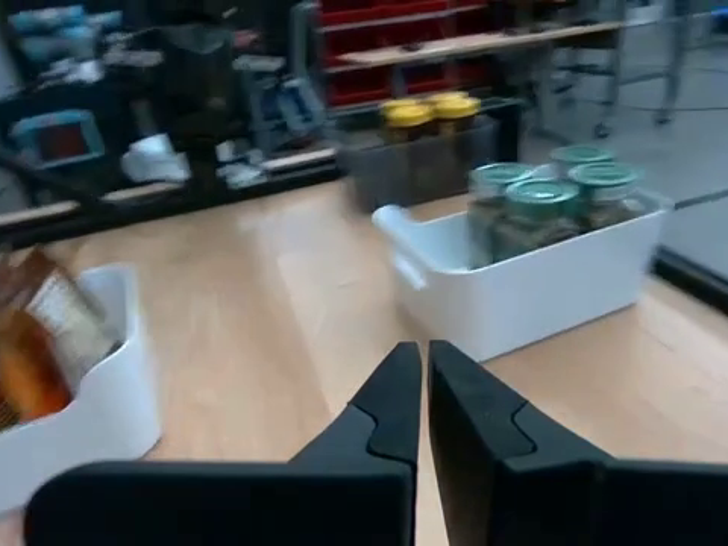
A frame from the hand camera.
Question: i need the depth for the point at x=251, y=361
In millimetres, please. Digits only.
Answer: 388

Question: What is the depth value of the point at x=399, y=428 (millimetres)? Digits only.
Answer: 65

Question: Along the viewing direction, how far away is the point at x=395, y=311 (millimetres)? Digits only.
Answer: 421

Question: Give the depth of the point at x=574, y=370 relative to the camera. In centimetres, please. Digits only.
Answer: 33.0

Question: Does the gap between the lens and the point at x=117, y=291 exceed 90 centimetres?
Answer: Nope

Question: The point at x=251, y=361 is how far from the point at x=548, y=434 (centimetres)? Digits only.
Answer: 34.7

